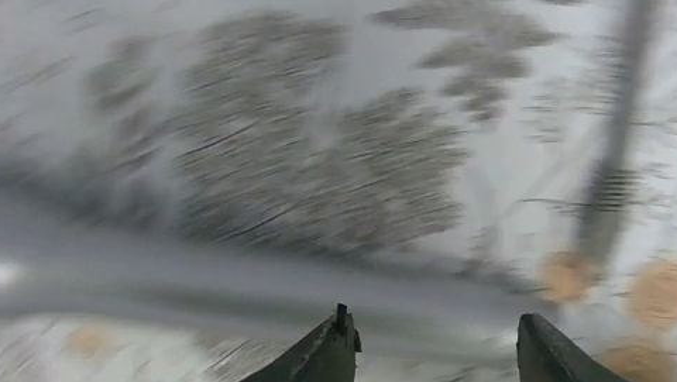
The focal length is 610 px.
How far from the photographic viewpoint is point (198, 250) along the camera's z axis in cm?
21.5

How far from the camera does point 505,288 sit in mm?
226

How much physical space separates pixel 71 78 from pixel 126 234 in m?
0.06

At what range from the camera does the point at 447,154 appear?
217 millimetres

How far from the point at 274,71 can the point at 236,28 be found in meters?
0.02

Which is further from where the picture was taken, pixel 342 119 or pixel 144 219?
pixel 144 219

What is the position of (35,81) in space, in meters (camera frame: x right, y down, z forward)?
(-0.103, -0.037, 0.235)

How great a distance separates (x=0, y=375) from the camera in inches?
10.65

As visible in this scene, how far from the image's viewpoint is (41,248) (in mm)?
209

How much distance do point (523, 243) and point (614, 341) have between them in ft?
0.19

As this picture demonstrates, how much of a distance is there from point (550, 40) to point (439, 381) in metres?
0.14

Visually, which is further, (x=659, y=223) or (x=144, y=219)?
(x=144, y=219)

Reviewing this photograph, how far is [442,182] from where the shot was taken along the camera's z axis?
220 millimetres

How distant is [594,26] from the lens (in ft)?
0.65

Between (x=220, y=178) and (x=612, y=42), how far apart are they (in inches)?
5.72

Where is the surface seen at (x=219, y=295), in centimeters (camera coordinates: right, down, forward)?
(-4.0, 3.6, 21.6)

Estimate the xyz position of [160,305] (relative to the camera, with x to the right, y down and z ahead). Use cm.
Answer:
(-6.1, 4.0, 22.3)

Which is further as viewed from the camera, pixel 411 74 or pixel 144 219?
pixel 144 219

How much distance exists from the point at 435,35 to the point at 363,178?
2.18 inches

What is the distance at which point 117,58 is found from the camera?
0.746 feet

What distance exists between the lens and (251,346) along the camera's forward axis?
249 millimetres
